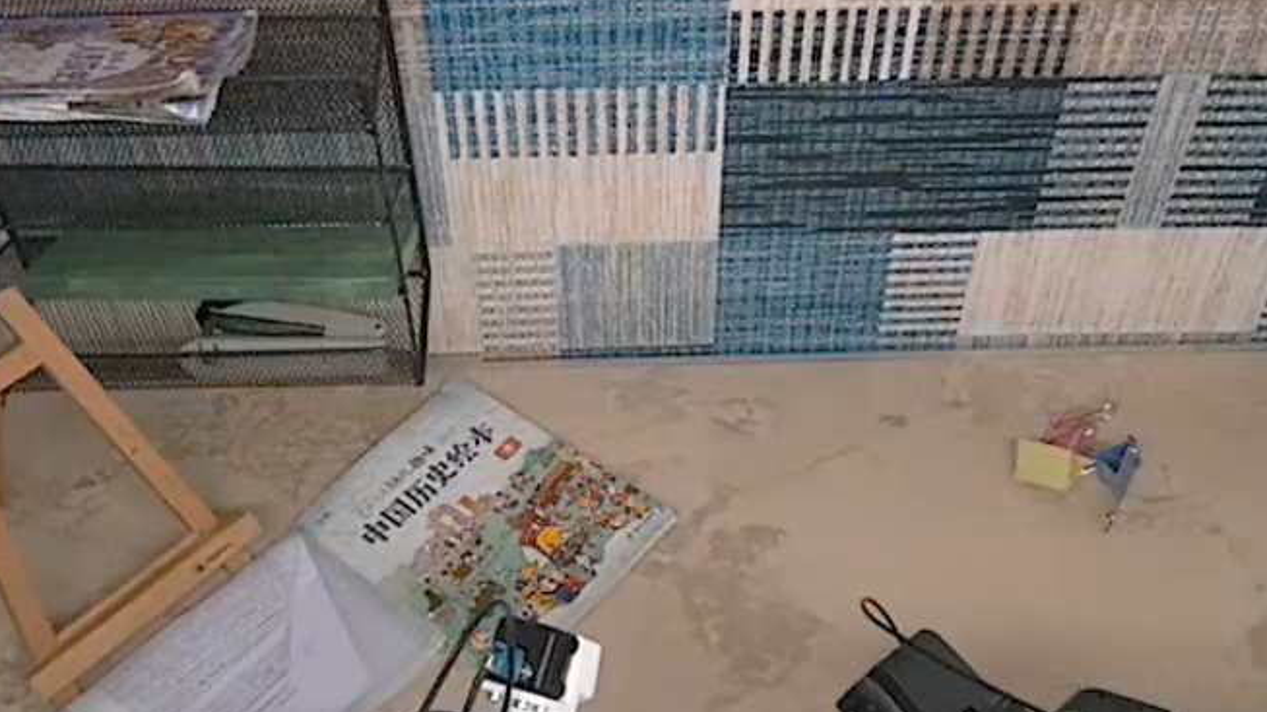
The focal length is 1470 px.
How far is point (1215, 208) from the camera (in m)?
1.163
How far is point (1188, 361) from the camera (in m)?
1.253
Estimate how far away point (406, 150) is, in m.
1.067
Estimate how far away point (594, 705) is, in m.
0.680
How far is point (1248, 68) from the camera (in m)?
1.065
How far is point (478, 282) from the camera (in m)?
1.204
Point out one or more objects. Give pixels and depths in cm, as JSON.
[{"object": "black stapler on shelf", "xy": [222, 317], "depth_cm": 112.4}, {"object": "black mesh shelf rack", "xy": [270, 237], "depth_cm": 110.3}, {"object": "wooden tabletop easel", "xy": [61, 670], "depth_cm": 99.2}, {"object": "magazine on rack top", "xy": [169, 66], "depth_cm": 88.4}]
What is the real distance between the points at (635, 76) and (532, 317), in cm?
24.2
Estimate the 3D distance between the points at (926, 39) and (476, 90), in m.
0.324
